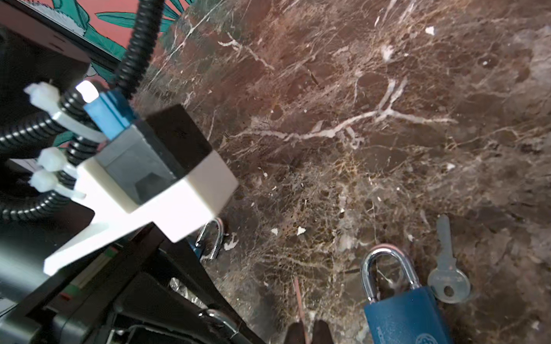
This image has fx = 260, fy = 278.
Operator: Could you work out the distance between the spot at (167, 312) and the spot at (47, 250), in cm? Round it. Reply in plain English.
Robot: From the spot at (167, 312) to the spot at (47, 250) it is 7cm.
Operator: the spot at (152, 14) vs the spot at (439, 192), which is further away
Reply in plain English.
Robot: Comparing the spot at (152, 14) with the spot at (439, 192), the object at greater depth is the spot at (439, 192).
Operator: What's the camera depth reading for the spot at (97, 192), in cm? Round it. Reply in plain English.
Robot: The spot at (97, 192) lies at roughly 11cm from the camera.
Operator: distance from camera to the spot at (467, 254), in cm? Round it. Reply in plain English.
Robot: In this image, the depth of the spot at (467, 254) is roughly 12cm.
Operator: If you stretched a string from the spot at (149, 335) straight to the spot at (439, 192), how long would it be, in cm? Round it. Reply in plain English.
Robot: The 3D distance between the spot at (149, 335) and the spot at (439, 192) comes to 19cm.
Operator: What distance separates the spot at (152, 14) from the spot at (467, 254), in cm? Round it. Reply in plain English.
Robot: The spot at (152, 14) and the spot at (467, 254) sit about 17cm from each other.
